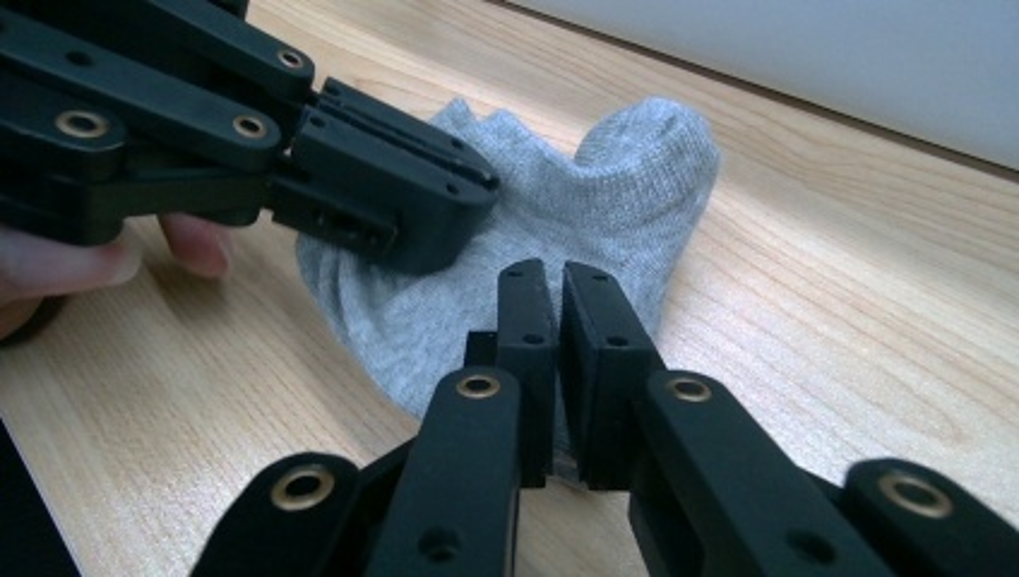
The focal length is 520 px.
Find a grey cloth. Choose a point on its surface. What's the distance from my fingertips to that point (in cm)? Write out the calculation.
Where the fingertips would meet: at (550, 318), depth ≈ 11.2 cm
Grey cloth: at (599, 210), depth ≈ 9.7 cm
Ahead = object depth - fingertip depth = 9.7 - 11.2 = -1.5 cm
Right of the fingertips ≈ 0.8 cm
Down from the fingertips ≈ -2.1 cm
Total distance = sqrt(ahead^2 + right^2 + down^2) = sqrt((-1.5)^2 + 0.8^2 + (-2.1)^2) = 2.7 cm
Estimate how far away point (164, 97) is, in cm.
8.1
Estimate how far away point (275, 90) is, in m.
0.104
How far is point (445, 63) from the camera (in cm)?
19.3
